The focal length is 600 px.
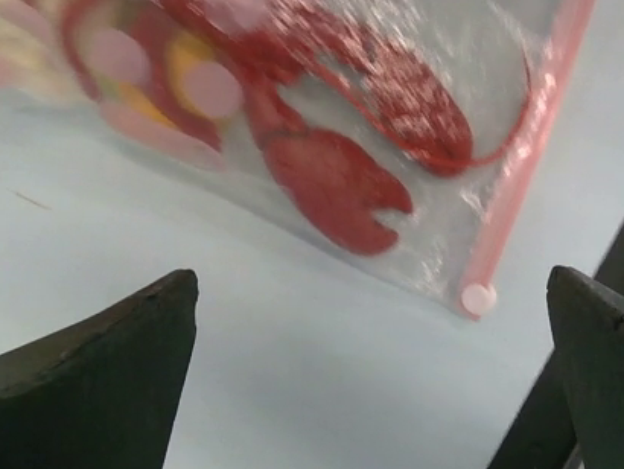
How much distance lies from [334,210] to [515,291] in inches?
4.11

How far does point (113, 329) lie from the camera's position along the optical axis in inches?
4.32

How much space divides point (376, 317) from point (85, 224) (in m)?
0.183

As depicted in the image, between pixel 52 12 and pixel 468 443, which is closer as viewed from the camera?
pixel 52 12

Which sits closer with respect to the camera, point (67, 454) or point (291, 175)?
point (67, 454)

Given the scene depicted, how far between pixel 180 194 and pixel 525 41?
0.683 feet

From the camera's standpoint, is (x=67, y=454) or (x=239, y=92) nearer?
(x=67, y=454)

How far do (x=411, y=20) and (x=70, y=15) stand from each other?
0.164 m

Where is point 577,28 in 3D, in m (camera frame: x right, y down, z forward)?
(0.134, -0.104, 0.283)

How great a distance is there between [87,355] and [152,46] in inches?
8.29

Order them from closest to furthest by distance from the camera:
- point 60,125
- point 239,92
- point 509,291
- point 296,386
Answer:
1. point 239,92
2. point 509,291
3. point 296,386
4. point 60,125

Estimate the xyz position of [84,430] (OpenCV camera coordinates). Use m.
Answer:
(-0.035, 0.030, 0.098)

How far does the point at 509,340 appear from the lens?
1.010 ft

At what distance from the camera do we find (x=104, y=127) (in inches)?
14.27

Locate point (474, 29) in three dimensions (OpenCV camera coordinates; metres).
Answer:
(0.084, -0.106, 0.297)

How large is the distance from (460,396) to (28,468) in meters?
0.269

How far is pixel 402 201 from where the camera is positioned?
0.308 meters

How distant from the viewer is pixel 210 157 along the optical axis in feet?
1.133

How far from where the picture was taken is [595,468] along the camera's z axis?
11.5 cm

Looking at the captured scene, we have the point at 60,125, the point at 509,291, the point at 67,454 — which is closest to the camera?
the point at 67,454

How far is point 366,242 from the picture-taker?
309 mm

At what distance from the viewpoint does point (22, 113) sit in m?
0.377

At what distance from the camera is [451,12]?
0.299 metres
